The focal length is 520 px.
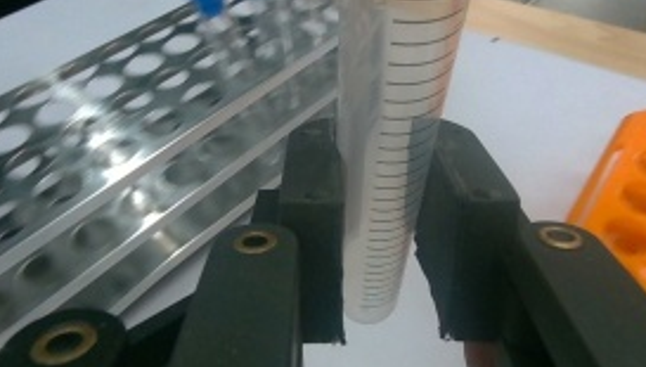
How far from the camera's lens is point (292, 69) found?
24.7cm

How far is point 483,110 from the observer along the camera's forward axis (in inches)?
12.57

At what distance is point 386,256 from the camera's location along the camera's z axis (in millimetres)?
95

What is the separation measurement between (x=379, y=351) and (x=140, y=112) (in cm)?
14.5

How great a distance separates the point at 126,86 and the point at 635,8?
1.900 metres

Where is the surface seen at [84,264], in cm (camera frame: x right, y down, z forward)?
(-9.6, 3.2, 21.0)

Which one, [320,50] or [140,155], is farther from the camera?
[320,50]

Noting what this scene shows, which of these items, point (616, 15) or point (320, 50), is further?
point (616, 15)

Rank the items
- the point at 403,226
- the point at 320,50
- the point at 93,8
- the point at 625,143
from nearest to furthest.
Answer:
1. the point at 403,226
2. the point at 625,143
3. the point at 320,50
4. the point at 93,8

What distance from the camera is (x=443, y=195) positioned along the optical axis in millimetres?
81

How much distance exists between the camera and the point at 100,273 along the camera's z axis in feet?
0.697

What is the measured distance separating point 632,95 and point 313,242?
318mm

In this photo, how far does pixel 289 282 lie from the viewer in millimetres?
65

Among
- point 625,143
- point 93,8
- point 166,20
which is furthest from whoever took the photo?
point 93,8

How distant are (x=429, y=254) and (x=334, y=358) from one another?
0.464 ft

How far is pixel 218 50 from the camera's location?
0.835 ft

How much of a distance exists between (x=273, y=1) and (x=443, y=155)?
0.172m

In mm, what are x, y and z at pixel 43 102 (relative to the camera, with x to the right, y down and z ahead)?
(-128, -37, 239)

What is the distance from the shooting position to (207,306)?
0.062 metres

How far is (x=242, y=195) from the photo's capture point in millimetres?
264

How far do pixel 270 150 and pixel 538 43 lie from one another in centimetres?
25.9

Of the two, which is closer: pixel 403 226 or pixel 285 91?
pixel 403 226

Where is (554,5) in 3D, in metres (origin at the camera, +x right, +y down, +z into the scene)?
(0.794, -0.608, 1.712)
